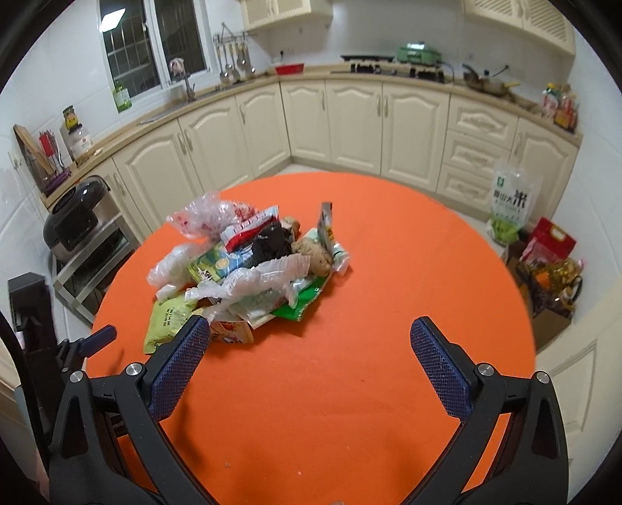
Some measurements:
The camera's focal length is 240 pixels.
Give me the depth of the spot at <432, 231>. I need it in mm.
279 mm
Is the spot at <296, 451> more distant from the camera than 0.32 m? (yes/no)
No
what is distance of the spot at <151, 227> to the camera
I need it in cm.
114.9 cm
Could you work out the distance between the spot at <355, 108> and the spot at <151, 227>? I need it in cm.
142.1 cm
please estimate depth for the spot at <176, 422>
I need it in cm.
14.9 cm
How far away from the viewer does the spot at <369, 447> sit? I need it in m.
0.131 m
